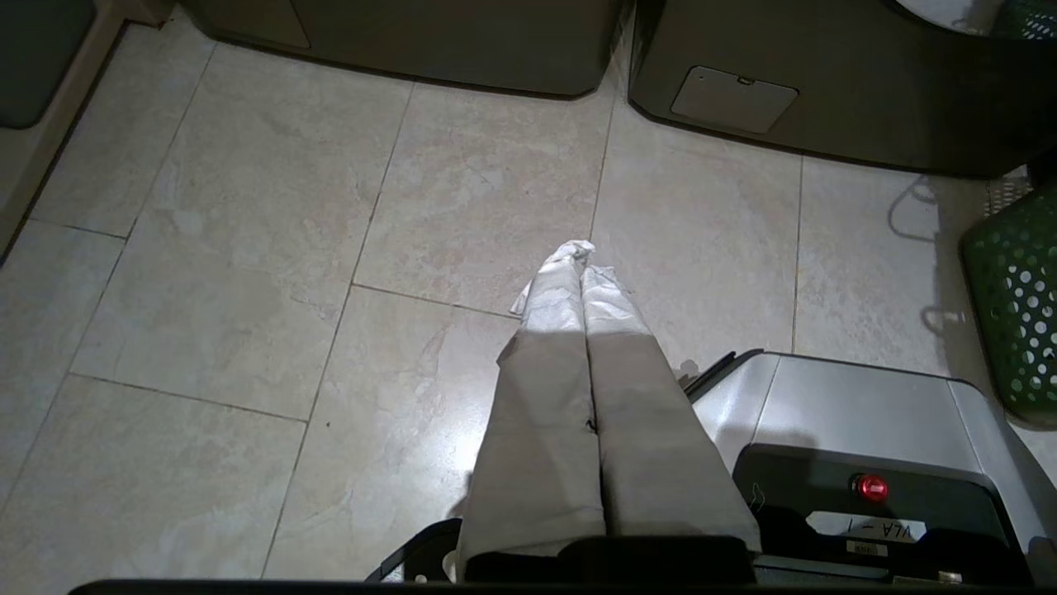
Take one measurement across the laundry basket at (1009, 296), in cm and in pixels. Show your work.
Physical size ≈ 30.3 cm
Opposite edges: (1009, 207), (1009, 410)
Size in pixels = 410 − 207 = 203 px
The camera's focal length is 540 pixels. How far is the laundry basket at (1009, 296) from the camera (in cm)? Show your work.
Depth = focal length × physical size ÷ size in pixels = 540 × 30.3 ÷ 203 = 80.6 cm
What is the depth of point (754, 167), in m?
0.91
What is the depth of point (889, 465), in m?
0.53
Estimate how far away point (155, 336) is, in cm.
76.4
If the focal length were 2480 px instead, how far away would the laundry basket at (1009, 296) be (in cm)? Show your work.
Depth = focal length × physical size ÷ size in pixels = 2480 × 30.3 ÷ 203 = 370.2 cm
